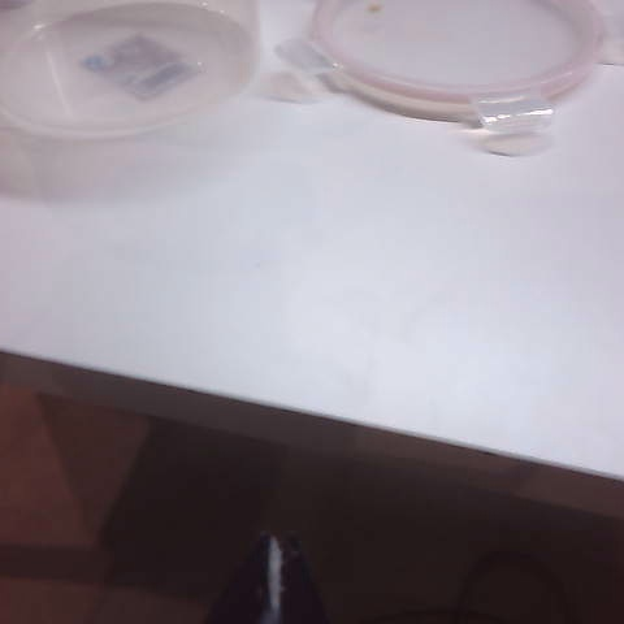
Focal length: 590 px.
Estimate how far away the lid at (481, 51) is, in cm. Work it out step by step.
True size ≈ 14.2 cm
Opposite edges: (323, 51), (597, 51)
Size in pixels = 597 − 323 = 274 px
Distance from the camera = focal length × true size ÷ size in pixels = 590 × 14.2 ÷ 274 = 30.6 cm
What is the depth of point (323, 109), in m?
0.29
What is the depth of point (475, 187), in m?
0.25
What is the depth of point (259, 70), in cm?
31.2
